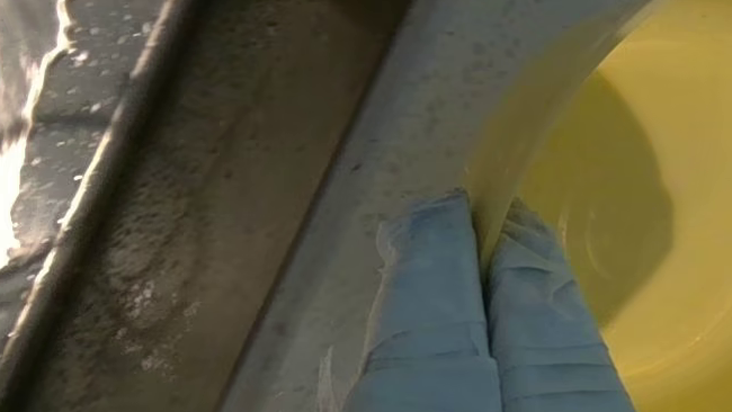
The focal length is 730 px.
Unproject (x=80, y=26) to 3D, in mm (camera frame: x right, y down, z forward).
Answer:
(-138, -87, 367)

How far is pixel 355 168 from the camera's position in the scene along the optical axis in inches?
7.85

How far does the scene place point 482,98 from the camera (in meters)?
0.210

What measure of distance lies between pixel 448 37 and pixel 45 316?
0.268 metres

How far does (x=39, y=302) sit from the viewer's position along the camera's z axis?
1.210ft

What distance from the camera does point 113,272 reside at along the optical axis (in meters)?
0.360

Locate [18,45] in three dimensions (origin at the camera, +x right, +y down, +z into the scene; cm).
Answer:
(-16.4, -7.5, 35.8)

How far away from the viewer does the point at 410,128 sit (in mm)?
203

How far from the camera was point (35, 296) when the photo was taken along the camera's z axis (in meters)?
0.368

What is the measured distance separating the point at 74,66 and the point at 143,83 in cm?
3.2

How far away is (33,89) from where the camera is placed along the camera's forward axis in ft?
1.187

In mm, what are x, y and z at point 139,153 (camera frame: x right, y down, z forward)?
(-114, -26, 376)

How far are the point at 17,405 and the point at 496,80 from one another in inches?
11.60

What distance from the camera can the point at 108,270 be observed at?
14.26 inches

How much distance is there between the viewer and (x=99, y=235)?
0.373m
